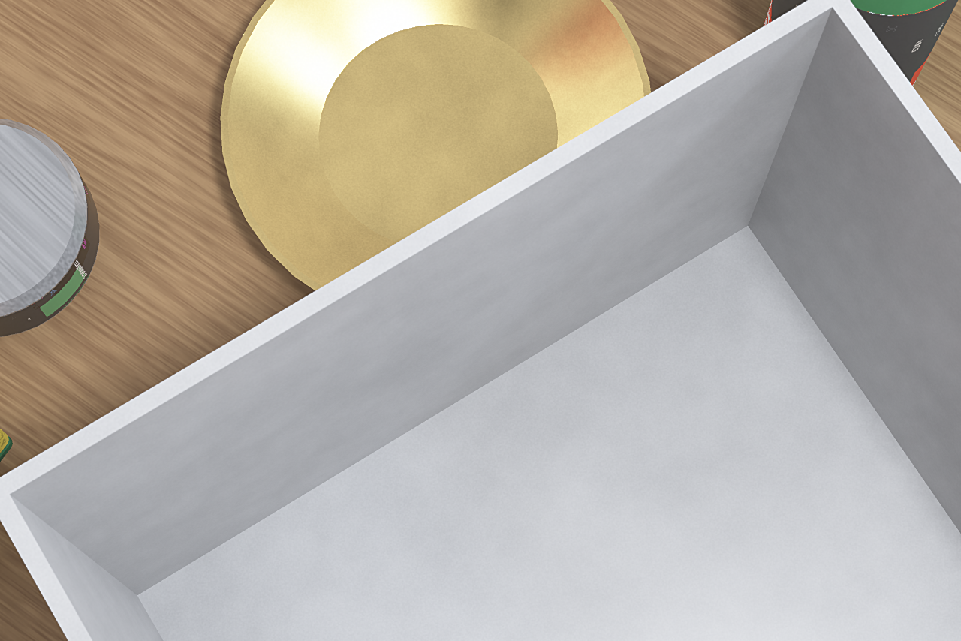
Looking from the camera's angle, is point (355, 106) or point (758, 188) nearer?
point (758, 188)

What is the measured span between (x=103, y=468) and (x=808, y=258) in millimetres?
302

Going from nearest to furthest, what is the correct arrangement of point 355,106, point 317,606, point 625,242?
point 625,242, point 317,606, point 355,106

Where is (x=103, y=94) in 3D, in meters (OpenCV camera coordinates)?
(-0.159, -0.095, 0.854)

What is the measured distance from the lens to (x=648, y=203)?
0.708 m

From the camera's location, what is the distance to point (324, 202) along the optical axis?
0.834m

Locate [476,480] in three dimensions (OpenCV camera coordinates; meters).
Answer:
(-0.002, 0.064, 0.806)

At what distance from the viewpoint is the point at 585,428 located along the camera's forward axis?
2.661ft

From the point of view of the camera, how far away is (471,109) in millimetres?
847

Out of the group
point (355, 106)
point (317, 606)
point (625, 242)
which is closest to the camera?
point (625, 242)

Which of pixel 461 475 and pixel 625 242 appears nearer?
pixel 625 242

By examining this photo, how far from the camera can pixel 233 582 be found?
796 mm

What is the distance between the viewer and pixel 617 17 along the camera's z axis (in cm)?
83.5

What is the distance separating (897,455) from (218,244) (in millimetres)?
289

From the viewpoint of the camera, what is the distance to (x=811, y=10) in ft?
2.047

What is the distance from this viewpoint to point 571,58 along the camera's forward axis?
0.846m

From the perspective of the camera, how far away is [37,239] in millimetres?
800

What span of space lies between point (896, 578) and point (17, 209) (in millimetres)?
376

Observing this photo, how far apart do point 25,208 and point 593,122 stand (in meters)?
0.233

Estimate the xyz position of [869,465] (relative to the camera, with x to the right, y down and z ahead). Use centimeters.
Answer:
(15.5, 5.8, 80.6)

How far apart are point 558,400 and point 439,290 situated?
0.171 meters

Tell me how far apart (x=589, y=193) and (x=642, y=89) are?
0.602 feet
